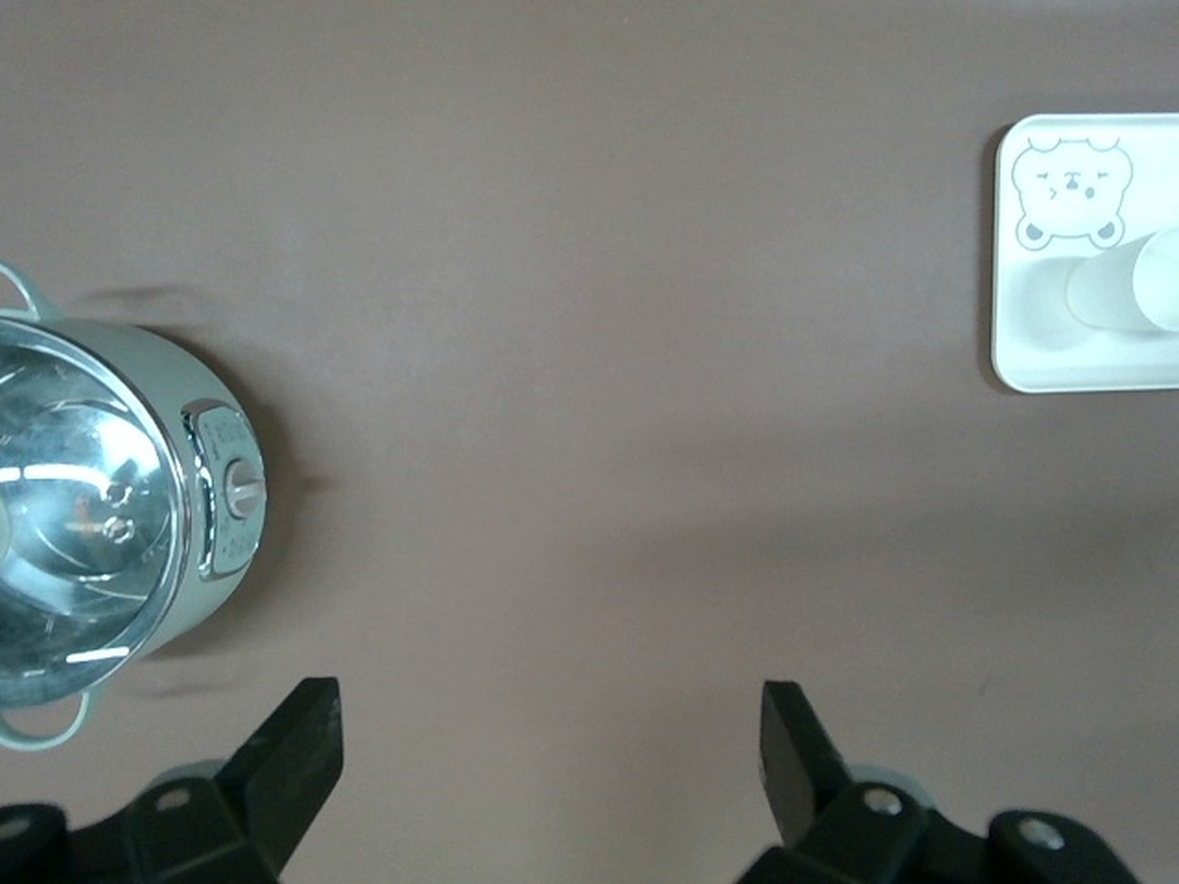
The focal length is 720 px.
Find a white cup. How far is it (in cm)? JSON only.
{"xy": [1124, 286], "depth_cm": 52.8}
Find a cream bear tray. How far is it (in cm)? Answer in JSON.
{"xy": [1087, 185], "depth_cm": 58.3}
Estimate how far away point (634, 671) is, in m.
0.60
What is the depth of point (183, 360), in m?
0.50
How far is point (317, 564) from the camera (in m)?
0.58
